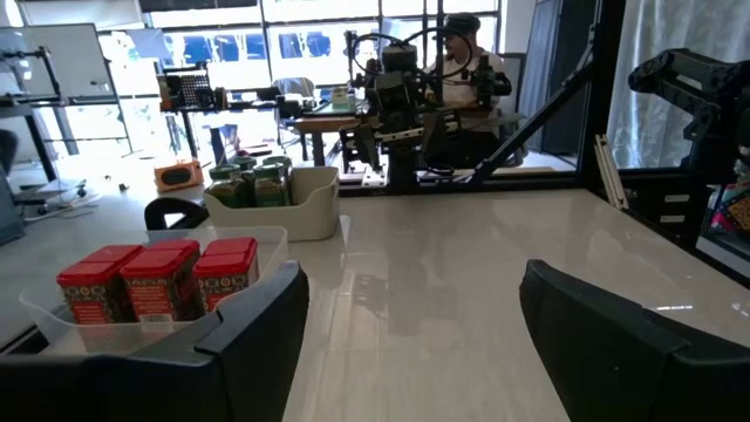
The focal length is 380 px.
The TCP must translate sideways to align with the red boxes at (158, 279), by 7.4 in left.
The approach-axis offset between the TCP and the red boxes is 6.8 in.
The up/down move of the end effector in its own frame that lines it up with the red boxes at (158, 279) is 3.9 in down.
